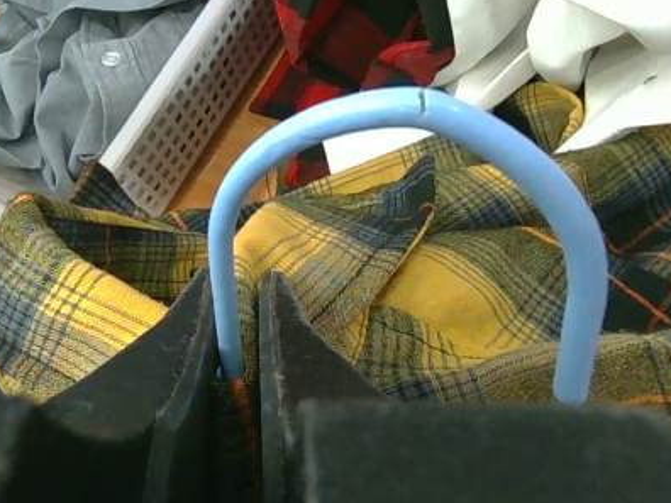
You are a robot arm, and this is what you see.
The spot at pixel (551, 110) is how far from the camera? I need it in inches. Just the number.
13.4

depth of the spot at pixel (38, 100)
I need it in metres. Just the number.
0.400

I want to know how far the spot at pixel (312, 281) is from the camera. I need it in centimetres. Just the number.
18.1

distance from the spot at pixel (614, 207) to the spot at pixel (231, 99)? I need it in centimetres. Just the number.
27.9

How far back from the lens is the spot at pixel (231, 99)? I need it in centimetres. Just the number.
45.7

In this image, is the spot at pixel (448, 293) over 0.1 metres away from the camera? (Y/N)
Y.

